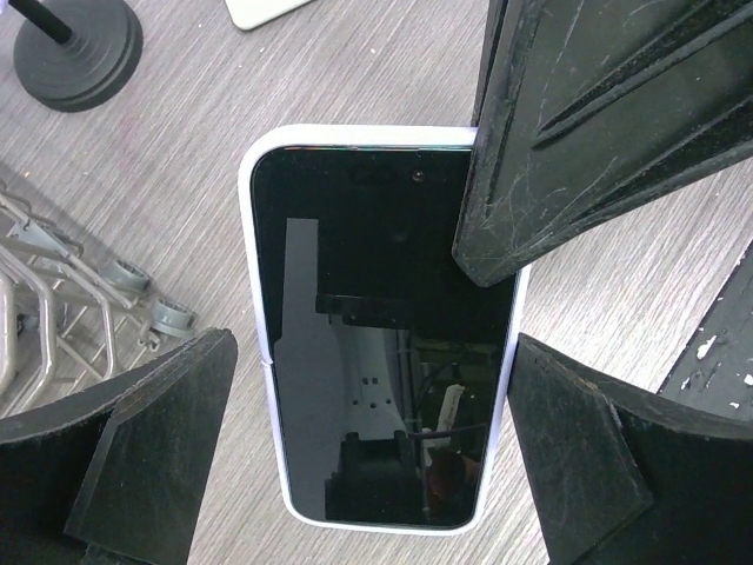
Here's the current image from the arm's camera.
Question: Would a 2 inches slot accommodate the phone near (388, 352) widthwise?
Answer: no

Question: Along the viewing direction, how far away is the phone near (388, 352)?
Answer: approx. 5.3 inches

